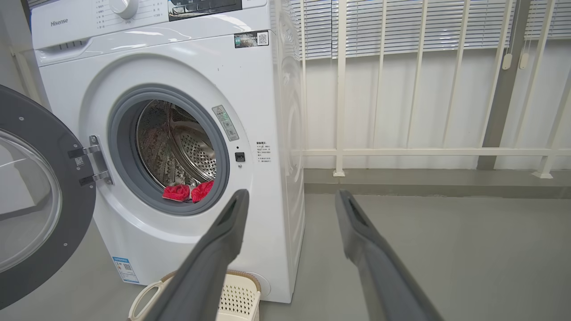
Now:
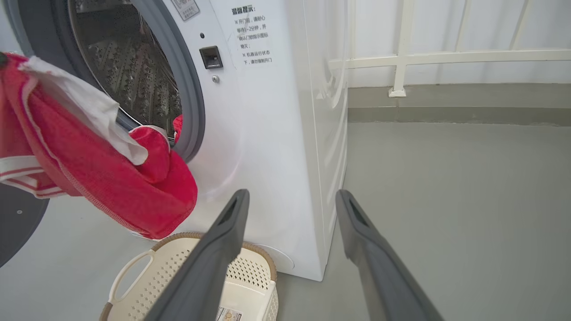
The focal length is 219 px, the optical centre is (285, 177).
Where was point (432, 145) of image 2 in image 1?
[364, 210]
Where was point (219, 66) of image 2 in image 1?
[243, 160]
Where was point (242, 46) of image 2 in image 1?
[258, 155]
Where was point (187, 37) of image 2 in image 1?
[229, 147]
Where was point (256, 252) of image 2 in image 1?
[246, 277]
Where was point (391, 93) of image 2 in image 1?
[334, 174]
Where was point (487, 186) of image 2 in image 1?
[400, 236]
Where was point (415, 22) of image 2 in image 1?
[347, 129]
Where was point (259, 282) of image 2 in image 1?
[243, 309]
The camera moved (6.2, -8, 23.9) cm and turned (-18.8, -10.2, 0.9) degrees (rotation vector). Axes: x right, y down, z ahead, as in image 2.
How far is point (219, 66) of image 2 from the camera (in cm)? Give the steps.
In image 1: (243, 160)
Lens distortion: small
Without the rotation = (243, 160) rotated by (18.8, 10.2, -0.9) degrees = (280, 84)
Parallax in x = 280 - 219 = 61 px
Pixels from centre = 280 - 285 = -5 px
Depth = (focal length * move right - pixels from centre * move ahead) / parallax = (219 * 6.2 - (-5) * 23.9) / 61 = (1357.8 - (-119.5)) / 61 = 1477.3 / 61 = 24.2 cm
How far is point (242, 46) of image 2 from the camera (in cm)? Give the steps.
In image 1: (258, 155)
Lens distortion: small
Without the rotation = (258, 155) rotated by (18.8, 10.2, -0.9) degrees = (296, 77)
Parallax in x = 296 - 242 = 54 px
Pixels from centre = 296 - 285 = 11 px
Depth = (focal length * move right - pixels from centre * move ahead) / parallax = (219 * 6.2 - 11 * 23.9) / 54 = (1357.8 - 262.9) / 54 = 1094.9 / 54 = 20.3 cm
